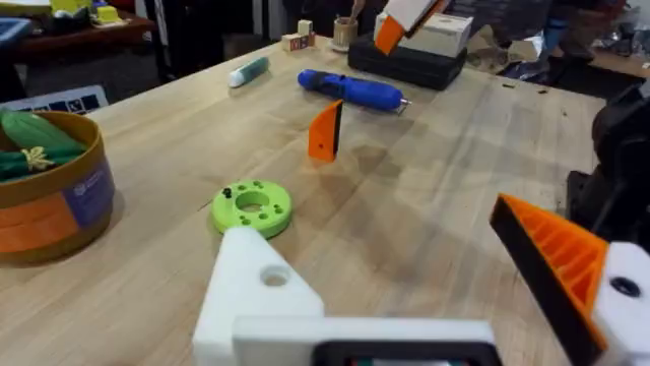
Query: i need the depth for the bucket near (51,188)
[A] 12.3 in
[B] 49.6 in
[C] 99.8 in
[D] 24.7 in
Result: [A] 12.3 in
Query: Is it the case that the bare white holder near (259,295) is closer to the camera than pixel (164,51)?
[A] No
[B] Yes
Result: [B] Yes
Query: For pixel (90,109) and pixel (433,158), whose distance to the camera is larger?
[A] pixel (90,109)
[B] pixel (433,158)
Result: [A] pixel (90,109)
